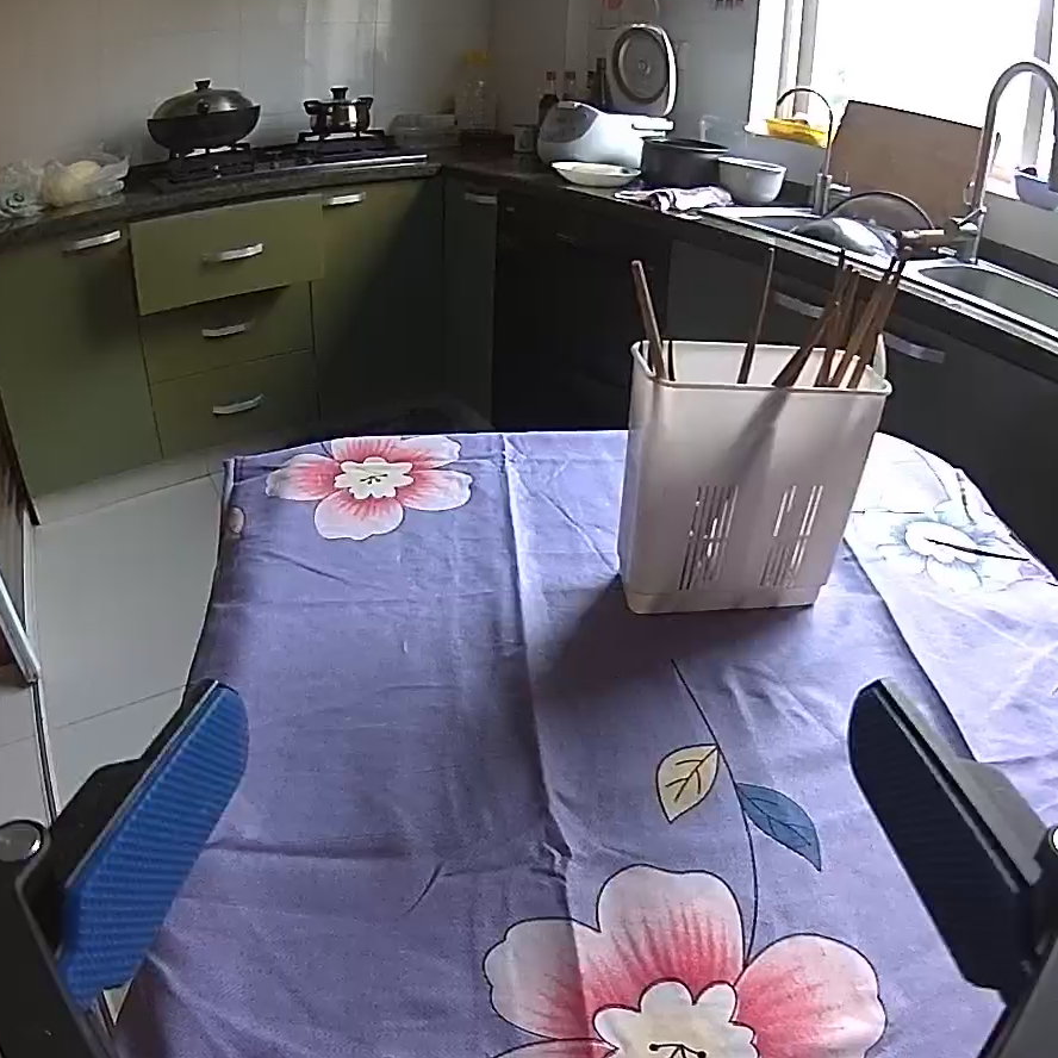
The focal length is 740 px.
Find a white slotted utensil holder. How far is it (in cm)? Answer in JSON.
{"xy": [751, 481], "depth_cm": 40.9}
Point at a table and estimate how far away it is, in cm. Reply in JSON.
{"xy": [435, 660], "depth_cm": 41.5}
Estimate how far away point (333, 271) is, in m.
1.867
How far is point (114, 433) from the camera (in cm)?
171.7
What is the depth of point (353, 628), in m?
0.434
